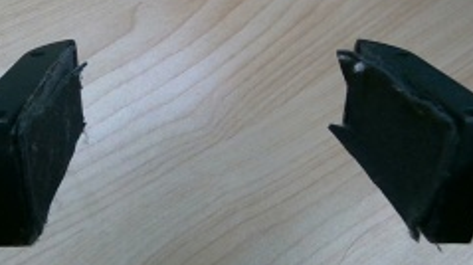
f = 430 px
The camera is 171 millimeters above the table.
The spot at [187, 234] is 0 millimeters above the table.
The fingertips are 81 millimeters off the table.
